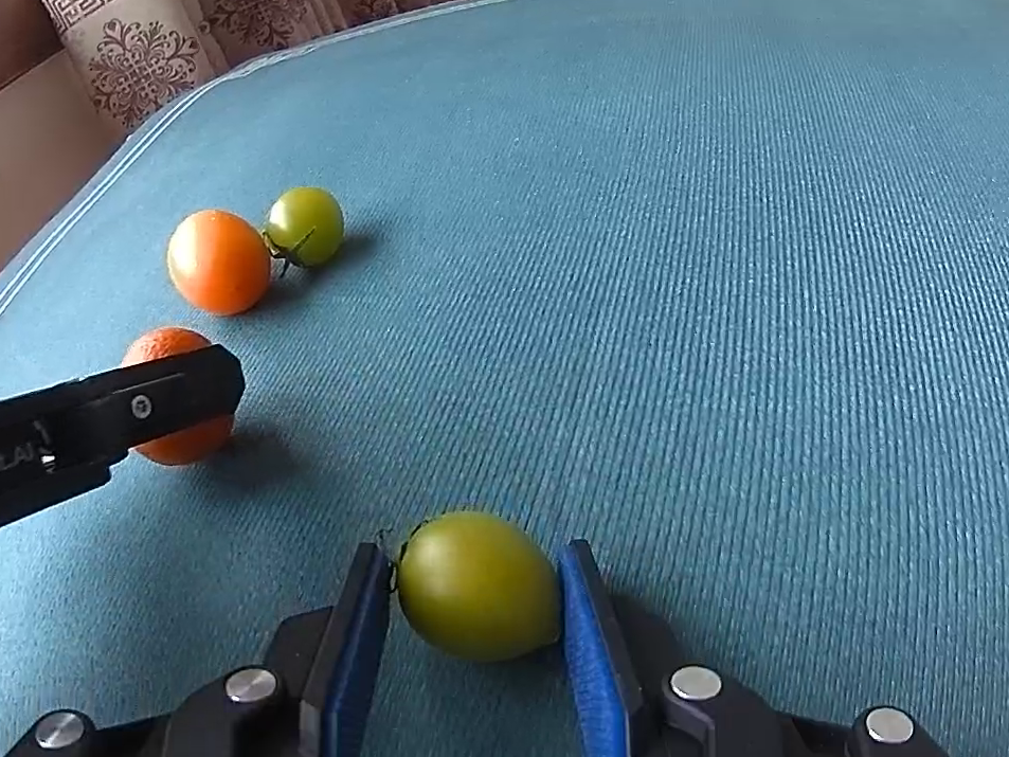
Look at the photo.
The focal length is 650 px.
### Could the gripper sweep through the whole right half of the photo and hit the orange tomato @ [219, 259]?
no

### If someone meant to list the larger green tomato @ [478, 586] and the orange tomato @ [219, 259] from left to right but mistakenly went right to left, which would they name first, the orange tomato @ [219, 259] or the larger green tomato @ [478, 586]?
the larger green tomato

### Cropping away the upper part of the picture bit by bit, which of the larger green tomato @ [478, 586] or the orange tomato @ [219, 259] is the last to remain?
the larger green tomato

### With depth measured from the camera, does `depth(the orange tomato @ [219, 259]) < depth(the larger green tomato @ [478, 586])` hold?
no

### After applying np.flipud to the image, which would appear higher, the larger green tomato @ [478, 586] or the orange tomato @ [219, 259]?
the larger green tomato

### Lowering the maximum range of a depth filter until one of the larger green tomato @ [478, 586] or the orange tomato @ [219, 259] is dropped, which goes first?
the orange tomato

